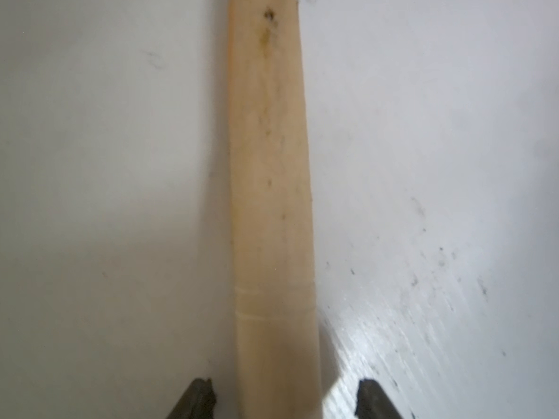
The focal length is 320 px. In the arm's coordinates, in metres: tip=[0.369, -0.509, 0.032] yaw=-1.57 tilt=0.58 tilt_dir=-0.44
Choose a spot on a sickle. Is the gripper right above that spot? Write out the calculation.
Sickle: pixel (275, 229)
Where the gripper would land: (281, 385)
Gap right in the image ~ -0.006 m
Gap up in the image ~ 0.047 m
Image right, in the arm's axes = (cos(yaw), sin(yaw)) = (cos(-1.57), sin(-1.57)) = (0.001, -1.000)
Image up, in the arm's axes = (-sin(yaw), cos(yaw)) = (1.000, 0.001)
Move = gap right * image right + gap up * image up = -0.006 * (0.001, -1.000) + 0.047 * (1.000, 0.001) = (0.047, 0.006) m
Goal = tip + move = (0.369, -0.509) + (0.047, 0.006) = (0.416, -0.503) m
Length of the move = sqrt(0.047**2 + 0.006**2) = 0.047 m
Lined up (within 0.02 m)? 0.047 >= 0.02, so no
